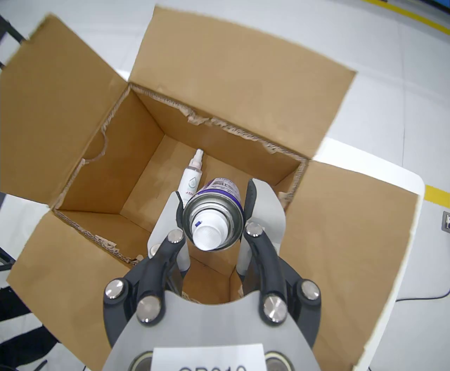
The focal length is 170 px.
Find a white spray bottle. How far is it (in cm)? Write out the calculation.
Location: (192, 176)
Opposite edges: (182, 175), (199, 181)
Apparent size = √((199 - 182)² + (181 - 175)²) = 18 px
Real size ≈ 3.8 cm
Depth = focal length · real size / apparent size = 170 · 3.8 / 18 = 35.9 cm
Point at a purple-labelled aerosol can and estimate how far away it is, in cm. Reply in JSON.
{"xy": [214, 217], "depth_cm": 9.8}
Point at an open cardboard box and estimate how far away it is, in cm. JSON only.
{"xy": [81, 165], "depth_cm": 26.1}
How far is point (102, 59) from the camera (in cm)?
23.7
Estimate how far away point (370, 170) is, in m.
0.376
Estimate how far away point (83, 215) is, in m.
0.282
